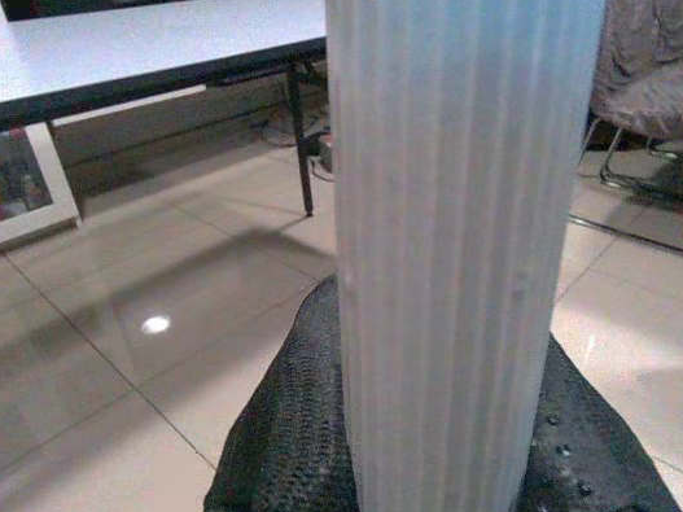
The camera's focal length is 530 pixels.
(1) How far back is pixel (x=634, y=126) relative to pixel (x=163, y=393), as seen by the camera?
Solution: 28.7 cm
(2) What's the camera's distance to pixel (x=320, y=381)?
Solution: 6.4 cm
(3) How far does the camera sit from pixel (x=109, y=415)?
Solution: 105.1 cm
(4) Estimate how far pixel (x=320, y=381) lies from pixel (x=634, y=126) in the physical scene.
Solution: 157.6 cm
(5) ok so pixel (x=108, y=408) and pixel (x=119, y=81), which one is further away from the camera in this shot
Solution: Pixel (x=108, y=408)
(6) Work out how far pixel (x=138, y=86) is from the camera's viewpoint.
Solution: 66.5 cm
(7) How far are pixel (x=119, y=81) and pixel (x=109, y=415) from each other?
Solution: 68.9 cm
